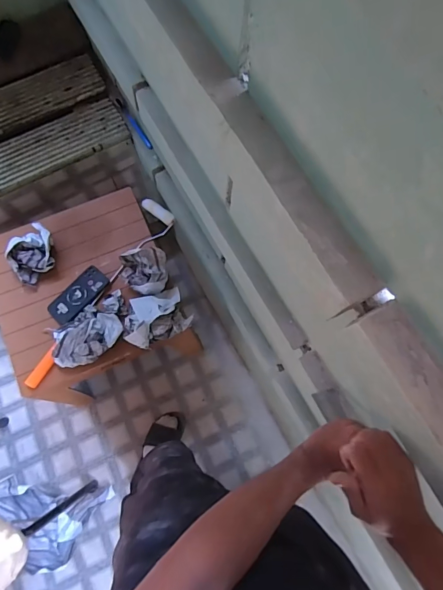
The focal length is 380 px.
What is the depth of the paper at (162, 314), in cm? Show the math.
Edges: (124, 329), (180, 301)
Real size across the line of sight ≈ 15.8 cm
Size in pixels = √((180 − 124)² + (329 − 301)²) = 63 px
Depth = focal length × real size ÷ size in pixels = 380 × 15.8 ÷ 63 = 95.3 cm
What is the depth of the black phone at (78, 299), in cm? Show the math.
Edges: (54, 319), (102, 273)
Real size across the line of sight ≈ 17.9 cm
Size in pixels = √((102 − 54)² + (319 − 273)²) = 66 px
Depth = focal length × real size ÷ size in pixels = 380 × 17.9 ÷ 66 = 103.1 cm
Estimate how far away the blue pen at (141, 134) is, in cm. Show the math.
Edges: (128, 114), (151, 149)
Real size across the line of sight ≈ 11.5 cm
Size in pixels = √((151 − 128)² + (149 − 114)²) = 42 px
Depth = focal length × real size ÷ size in pixels = 380 × 11.5 ÷ 42 = 104.0 cm
